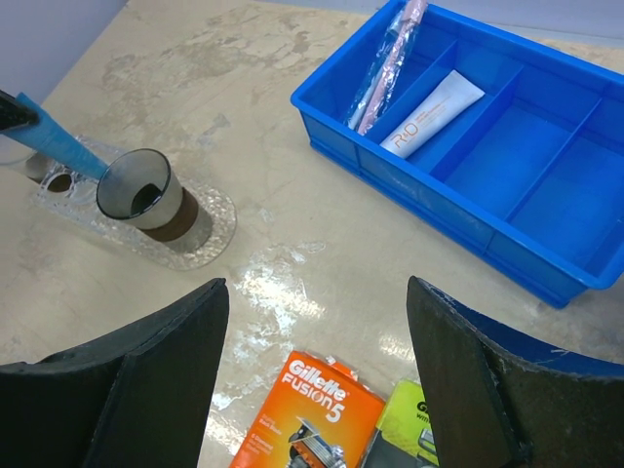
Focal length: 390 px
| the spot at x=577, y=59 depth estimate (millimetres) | 366 |
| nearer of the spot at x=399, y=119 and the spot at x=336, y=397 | spot at x=336, y=397 |
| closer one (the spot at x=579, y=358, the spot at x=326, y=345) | spot at x=579, y=358 |
